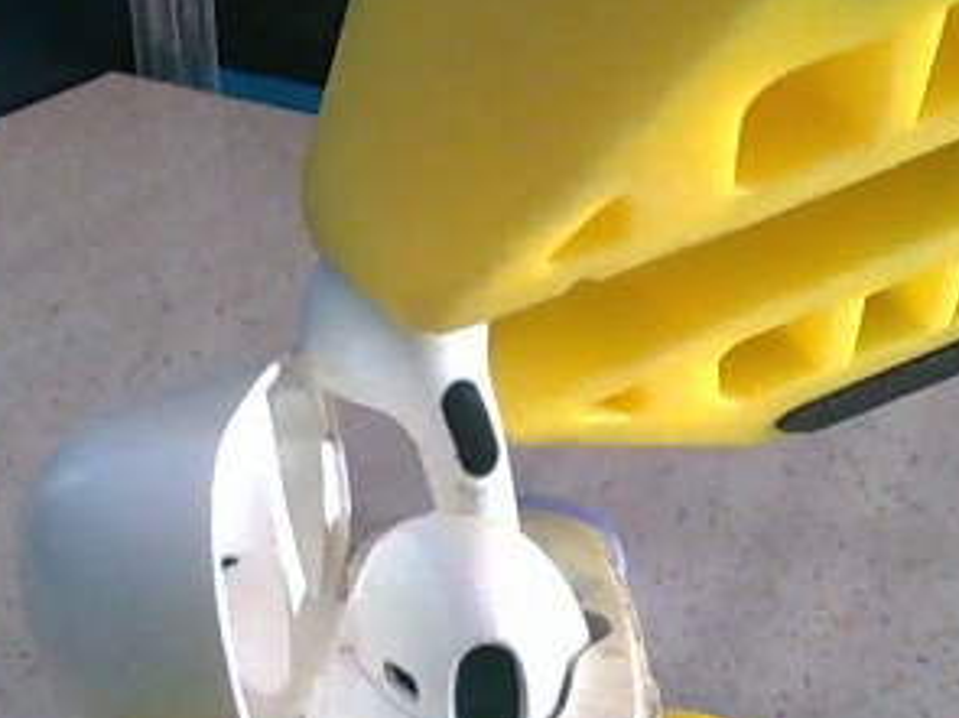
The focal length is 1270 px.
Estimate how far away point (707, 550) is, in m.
0.39
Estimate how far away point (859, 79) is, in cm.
7.9
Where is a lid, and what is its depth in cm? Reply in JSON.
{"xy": [190, 527], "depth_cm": 6.4}
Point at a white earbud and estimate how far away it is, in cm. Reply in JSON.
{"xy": [469, 631], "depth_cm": 6.7}
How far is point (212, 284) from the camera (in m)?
0.54
